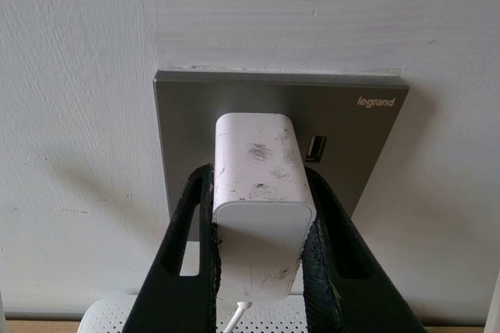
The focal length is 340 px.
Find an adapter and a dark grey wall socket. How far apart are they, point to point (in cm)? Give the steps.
Adapter: at (262, 165), depth ≈ 10.3 cm
Dark grey wall socket: at (349, 134), depth ≈ 12.7 cm
Offset across the image ≈ 3.8 cm
Depth offset = 12.7 − 10.3 = 2.4 cm
Total distance = √(offset across the image² + depth offset²) = √(3.8² + 2.4²) = 4.5 cm
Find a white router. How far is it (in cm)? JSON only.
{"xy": [111, 330], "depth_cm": 20.3}
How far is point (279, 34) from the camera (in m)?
0.109
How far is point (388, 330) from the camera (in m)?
0.069
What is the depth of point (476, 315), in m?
0.249
